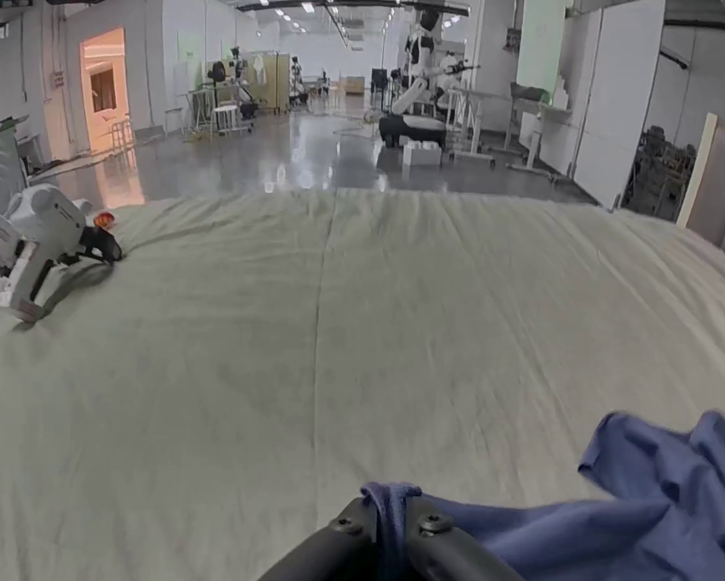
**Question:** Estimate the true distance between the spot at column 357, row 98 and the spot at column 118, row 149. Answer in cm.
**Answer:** 421.5

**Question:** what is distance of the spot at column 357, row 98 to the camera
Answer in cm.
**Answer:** 604.9

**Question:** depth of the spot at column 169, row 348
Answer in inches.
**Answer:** 14.0

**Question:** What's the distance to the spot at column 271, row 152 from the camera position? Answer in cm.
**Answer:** 379.8

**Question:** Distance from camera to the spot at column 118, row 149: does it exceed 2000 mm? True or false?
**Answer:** true

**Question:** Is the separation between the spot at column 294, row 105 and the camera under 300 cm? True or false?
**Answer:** false

